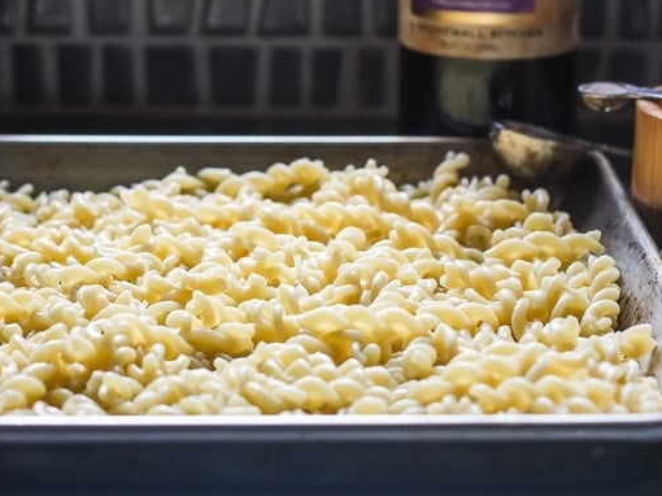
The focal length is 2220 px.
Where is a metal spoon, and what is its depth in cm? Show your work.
Location: (541, 149)
Edge pixels: (492, 144), (630, 156)
Span in pixels = √((630 − 492)² + (156 − 144)²) = 139 px
True span ≈ 6.6 cm
Depth = focal length × true span ÷ span in pixels = 2220 × 6.6 ÷ 139 = 105.4 cm
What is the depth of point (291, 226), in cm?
101.7
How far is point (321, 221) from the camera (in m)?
1.03
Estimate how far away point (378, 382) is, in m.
0.88
